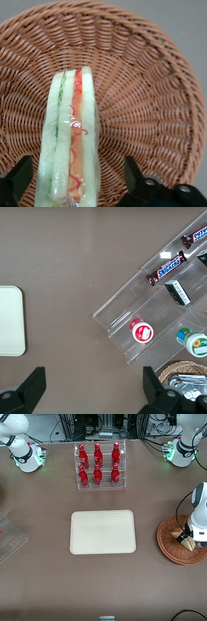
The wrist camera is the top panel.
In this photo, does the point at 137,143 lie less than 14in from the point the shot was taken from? yes
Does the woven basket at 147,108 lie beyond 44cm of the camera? no
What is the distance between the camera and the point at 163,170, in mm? 217
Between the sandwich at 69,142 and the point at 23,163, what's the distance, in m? 0.040
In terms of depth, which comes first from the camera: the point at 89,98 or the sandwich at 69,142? sandwich at 69,142
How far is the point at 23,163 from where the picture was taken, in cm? 12.7
